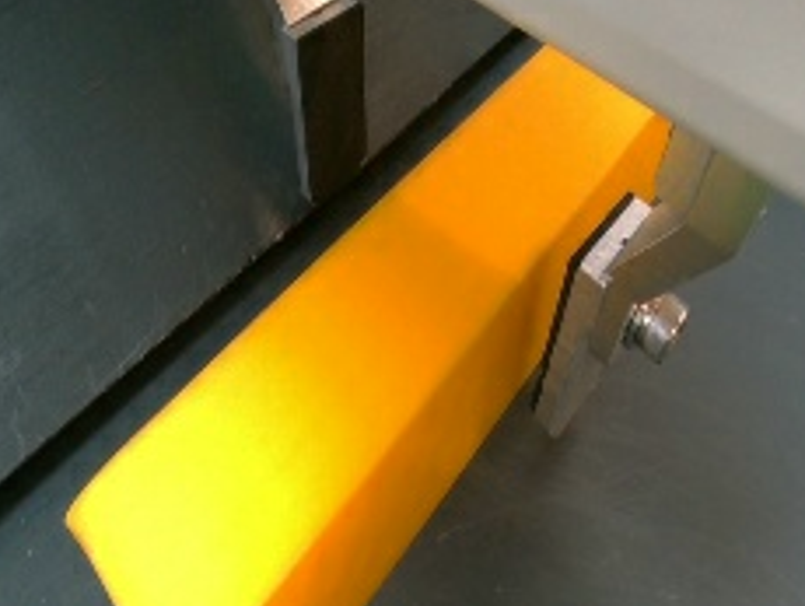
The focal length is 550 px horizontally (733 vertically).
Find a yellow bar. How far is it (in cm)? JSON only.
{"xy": [243, 534], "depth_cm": 9.0}
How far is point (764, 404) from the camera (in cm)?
14.3
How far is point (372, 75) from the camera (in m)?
0.186
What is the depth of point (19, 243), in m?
0.131
